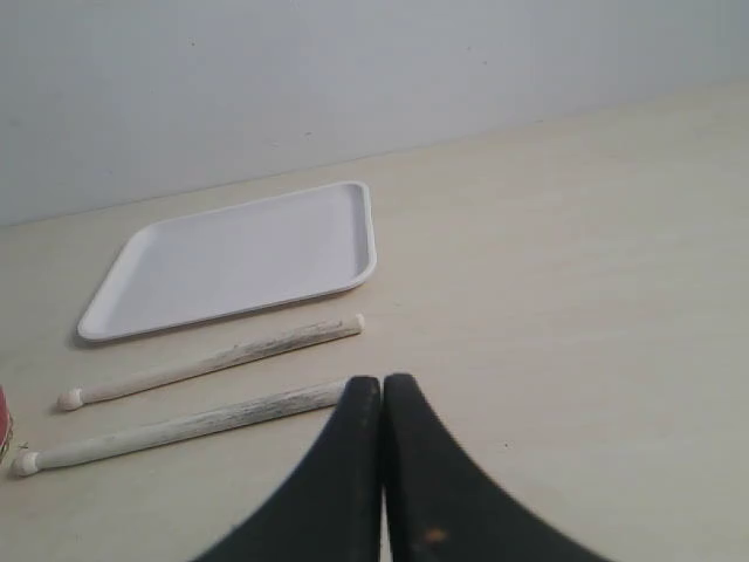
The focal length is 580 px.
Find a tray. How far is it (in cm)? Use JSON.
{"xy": [235, 259], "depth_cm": 54.2}
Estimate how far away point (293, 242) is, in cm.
54.5
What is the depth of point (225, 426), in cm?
37.0
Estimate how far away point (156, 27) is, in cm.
59.6
